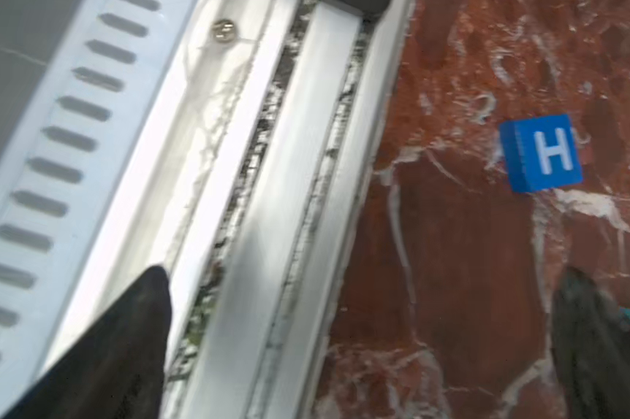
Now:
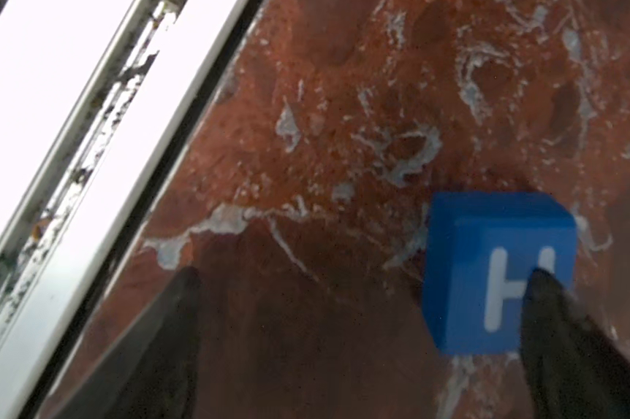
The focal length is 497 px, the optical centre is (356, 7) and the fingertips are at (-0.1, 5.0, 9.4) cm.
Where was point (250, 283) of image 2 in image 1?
[426, 187]
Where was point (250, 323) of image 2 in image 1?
[431, 209]
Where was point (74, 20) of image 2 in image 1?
[322, 71]
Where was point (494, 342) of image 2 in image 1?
[550, 180]
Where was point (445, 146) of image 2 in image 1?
[497, 100]
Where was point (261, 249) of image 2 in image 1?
[427, 167]
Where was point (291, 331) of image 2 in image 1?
[451, 211]
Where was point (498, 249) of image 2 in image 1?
[537, 132]
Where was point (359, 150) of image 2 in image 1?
[458, 108]
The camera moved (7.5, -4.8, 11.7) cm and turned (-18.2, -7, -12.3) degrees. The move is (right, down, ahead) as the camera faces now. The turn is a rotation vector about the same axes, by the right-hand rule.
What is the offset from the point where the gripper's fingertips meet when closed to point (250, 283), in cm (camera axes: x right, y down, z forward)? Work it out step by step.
Same point in image 1: (426, 187)
Lens distortion: small
Without the rotation = (426, 187) rotated by (18.2, 7, 12.3) degrees = (461, 41)
Parallax in y = 41 - 283 = -242 px
Pixels from centre = 41 - 7 = 34 px
Depth = (focal length · move down - pixels from centre · move ahead) / parallax = (497 · (-4.8) - 34 · 11.7) / (-242) = (-2385.6 - 397.8) / (-242) = -2783.4 / (-242) = 11.5 cm
Right of the camera ≈ -2.4 cm
Down from the camera ≈ 6.0 cm
From the fingertips = (right, down, depth) - fingertips = (-2.4, 6.0, 11.5) - (-0.1, 5.0, 9.4) = (-2.3, 1.0, 2.1) cm
Between the fingers? maybe
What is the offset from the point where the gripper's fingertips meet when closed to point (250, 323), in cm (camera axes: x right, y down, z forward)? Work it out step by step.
Same point in image 1: (431, 209)
Lens distortion: small
Without the rotation = (431, 209) rotated by (18.2, 7, 12.3) degrees = (460, 61)
Parallax in y = 61 - 323 = -262 px
Pixels from centre = 61 - 7 = 54 px
Depth = (focal length · move down - pixels from centre · move ahead) / parallax = (497 · (-4.8) - 54 · 11.7) / (-262) = (-2385.6 - 631.8) / (-262) = -3017.4 / (-262) = 11.5 cm
Right of the camera ≈ -2.4 cm
Down from the camera ≈ 6.9 cm
From the fingertips = (right, down, depth) - fingertips = (-2.4, 6.9, 11.5) - (-0.1, 5.0, 9.4) = (-2.3, 1.9, 2.1) cm
Between the fingers? no
